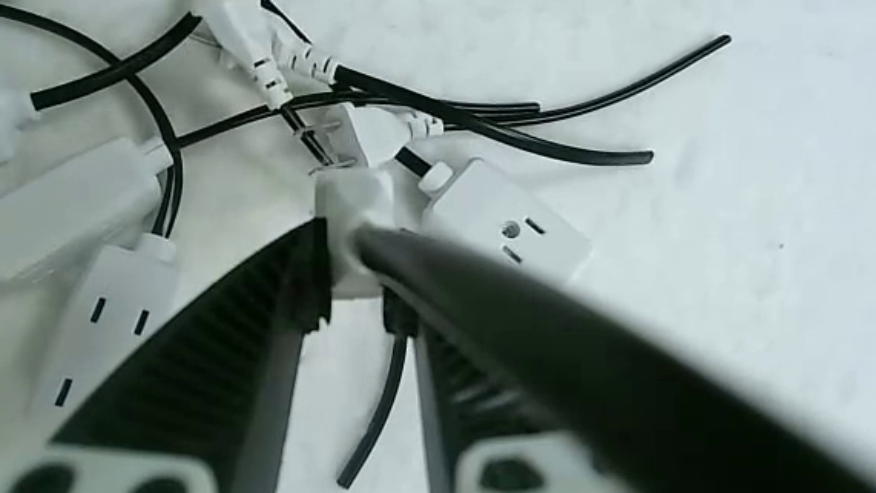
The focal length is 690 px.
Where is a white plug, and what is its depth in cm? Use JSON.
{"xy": [36, 229], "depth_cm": 18.6}
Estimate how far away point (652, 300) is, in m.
0.237
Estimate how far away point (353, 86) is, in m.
0.234
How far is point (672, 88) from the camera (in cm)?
26.5
